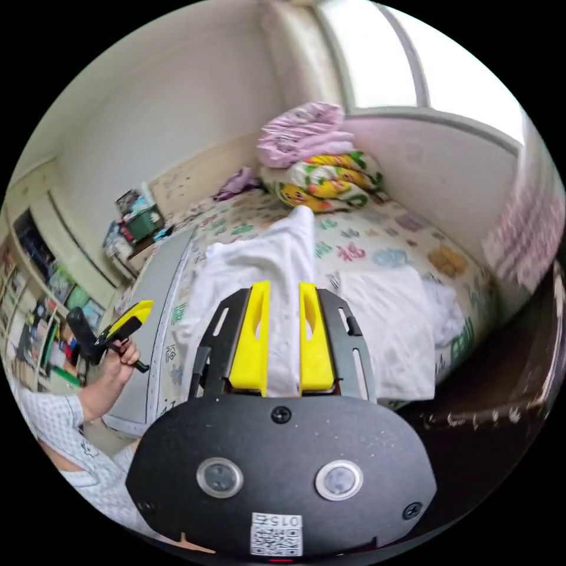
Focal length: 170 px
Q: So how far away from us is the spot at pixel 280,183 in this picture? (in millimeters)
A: Around 965 millimeters
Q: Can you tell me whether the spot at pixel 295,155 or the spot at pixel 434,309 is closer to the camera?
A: The spot at pixel 434,309
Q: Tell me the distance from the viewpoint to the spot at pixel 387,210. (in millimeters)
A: Around 927 millimeters
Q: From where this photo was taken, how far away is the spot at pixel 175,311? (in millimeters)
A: Around 701 millimeters
